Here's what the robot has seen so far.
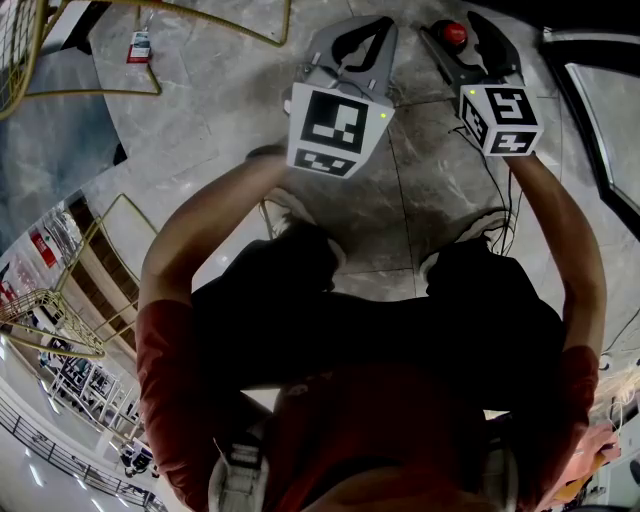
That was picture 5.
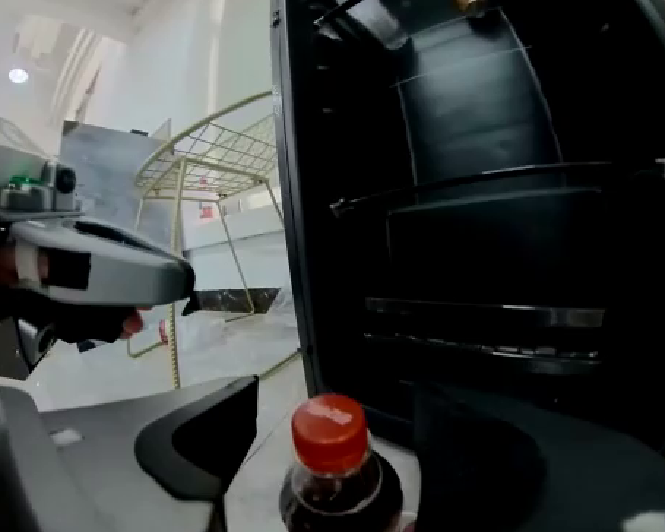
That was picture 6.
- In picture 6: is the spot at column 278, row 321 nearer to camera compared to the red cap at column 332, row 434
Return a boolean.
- False
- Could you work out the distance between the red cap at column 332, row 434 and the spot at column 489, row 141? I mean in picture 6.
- 48.7 cm
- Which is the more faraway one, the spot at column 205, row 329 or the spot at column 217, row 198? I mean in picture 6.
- The spot at column 217, row 198
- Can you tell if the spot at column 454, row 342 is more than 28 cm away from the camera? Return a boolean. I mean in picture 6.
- False
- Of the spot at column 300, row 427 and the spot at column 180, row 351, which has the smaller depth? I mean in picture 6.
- The spot at column 300, row 427
